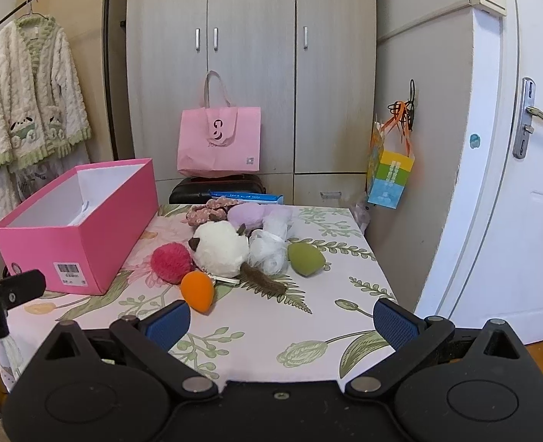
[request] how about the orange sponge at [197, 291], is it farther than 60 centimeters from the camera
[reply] No
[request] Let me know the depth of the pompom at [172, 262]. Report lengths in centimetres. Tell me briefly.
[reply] 35.4 centimeters from the camera.
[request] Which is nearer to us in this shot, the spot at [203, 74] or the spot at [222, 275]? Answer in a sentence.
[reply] The spot at [222, 275] is nearer.
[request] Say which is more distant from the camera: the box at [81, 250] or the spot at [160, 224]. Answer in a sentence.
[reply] It's the spot at [160, 224].
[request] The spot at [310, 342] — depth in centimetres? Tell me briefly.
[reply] Roughly 28.2 centimeters.
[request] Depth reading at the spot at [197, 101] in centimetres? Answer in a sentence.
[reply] It's 105.7 centimeters away.
